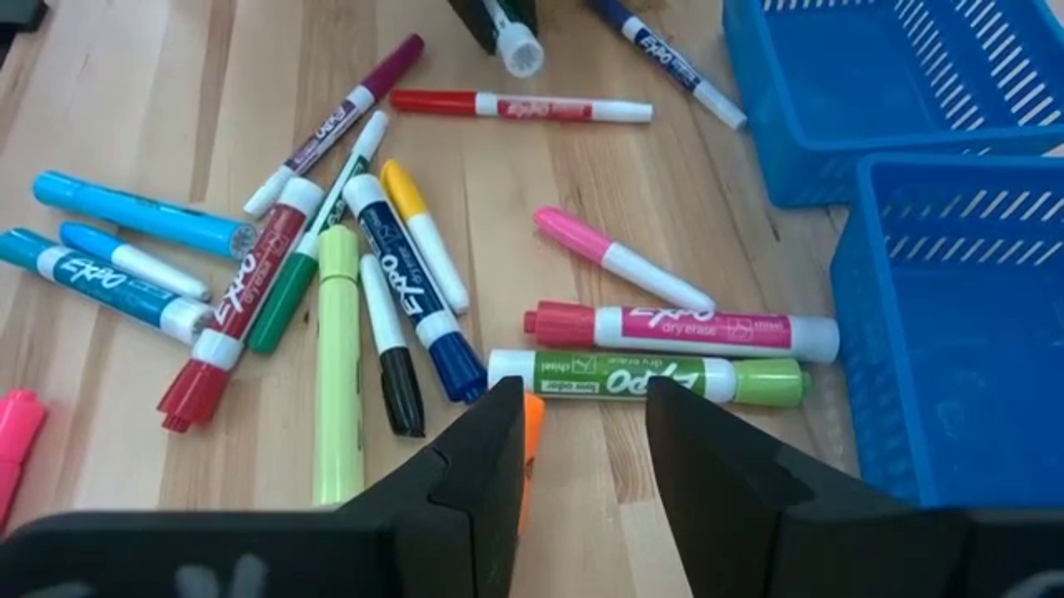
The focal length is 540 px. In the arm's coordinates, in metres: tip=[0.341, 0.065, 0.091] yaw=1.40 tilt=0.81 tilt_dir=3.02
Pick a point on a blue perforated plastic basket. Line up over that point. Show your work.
Blue perforated plastic basket: pixel (873, 75)
Where the gripper would land: (579, 474)
Error right in the picture: about 0.159 m
Error up in the picture: about 0.196 m
Picture right, in the arm's axes = (cos(yaw), sin(yaw)) = (cos(1.40), sin(1.40)) = (0.170, 0.985)
Picture up, in the arm's axes = (-sin(yaw), cos(yaw)) = (-0.985, 0.170)
Move = error right * picture right + error up * picture up = 0.159 * (0.170, 0.985) + 0.196 * (-0.985, 0.170) = (-0.166, 0.190) m
New position = tip + move = (0.341, 0.065) + (-0.166, 0.190) = (0.175, 0.255) m
Distance to move = sqrt((-0.166)^2 + 0.190^2) = 0.252 m
Lined up already (within 0.02 m)? 0.252 >= 0.02, so no
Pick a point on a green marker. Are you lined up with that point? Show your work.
Green marker: pixel (301, 264)
Where the gripper would land: (579, 474)
Error right in the picture: about -0.121 m
Error up in the picture: about 0.091 m
Picture right, in the arm's axes = (cos(yaw), sin(yaw)) = (cos(1.40), sin(1.40)) = (0.170, 0.985)
Picture up, in the arm's axes = (-sin(yaw), cos(yaw)) = (-0.985, 0.170)
Move = error right * picture right + error up * picture up = -0.121 * (0.170, 0.985) + 0.091 * (-0.985, 0.170) = (-0.110, -0.104) m
New position = tip + move = (0.341, 0.065) + (-0.110, -0.104) = (0.231, -0.039) m
Distance to move = sqrt((-0.110)^2 + (-0.104)^2) = 0.151 m
Lined up (within 0.02 m)? 0.151 >= 0.02, so no
